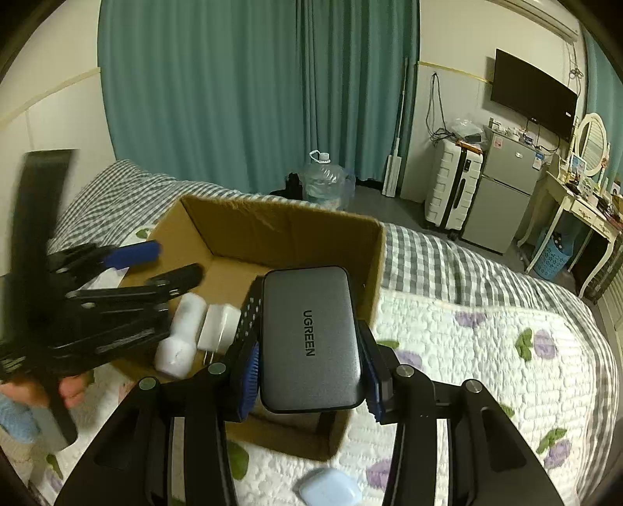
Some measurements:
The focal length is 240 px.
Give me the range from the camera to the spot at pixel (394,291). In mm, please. Roughly 284 mm.
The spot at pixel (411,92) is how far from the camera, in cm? Its depth is about 136.3 cm.
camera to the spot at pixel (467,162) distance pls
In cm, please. It's about 112.8 cm away.
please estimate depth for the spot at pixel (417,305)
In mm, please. It's roughly 267 mm from the lens.
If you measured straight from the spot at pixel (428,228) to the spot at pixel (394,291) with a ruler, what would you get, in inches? Looks like 61.1 in.
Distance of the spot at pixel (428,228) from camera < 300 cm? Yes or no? Yes
